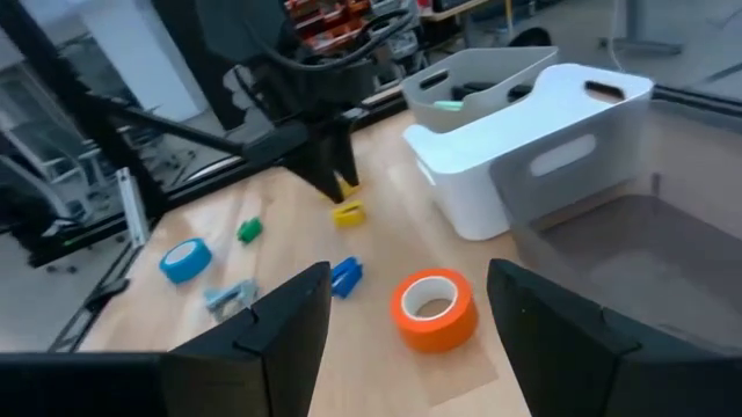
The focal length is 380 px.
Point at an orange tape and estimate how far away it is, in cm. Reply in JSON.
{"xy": [436, 334], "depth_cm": 25.5}
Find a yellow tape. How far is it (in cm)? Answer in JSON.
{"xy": [349, 214], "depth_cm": 44.2}
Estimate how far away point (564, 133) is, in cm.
29.4
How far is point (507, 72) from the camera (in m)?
0.545
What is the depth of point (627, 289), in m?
0.252
